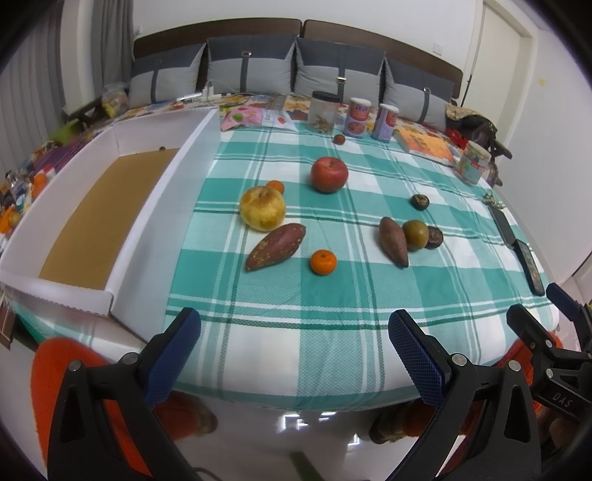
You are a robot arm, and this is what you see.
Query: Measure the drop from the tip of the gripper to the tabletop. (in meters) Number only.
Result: 0.120
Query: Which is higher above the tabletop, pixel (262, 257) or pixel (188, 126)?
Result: pixel (188, 126)
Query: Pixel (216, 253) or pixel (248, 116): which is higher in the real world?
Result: pixel (248, 116)
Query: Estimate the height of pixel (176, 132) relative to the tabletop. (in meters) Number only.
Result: 0.047
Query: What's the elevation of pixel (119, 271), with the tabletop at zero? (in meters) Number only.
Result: 0.101
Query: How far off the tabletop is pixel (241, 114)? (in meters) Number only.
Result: 0.044
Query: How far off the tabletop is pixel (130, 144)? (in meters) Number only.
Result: 0.034
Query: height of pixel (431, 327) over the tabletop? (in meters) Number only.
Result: 0.000
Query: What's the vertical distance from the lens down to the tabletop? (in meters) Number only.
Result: 0.242
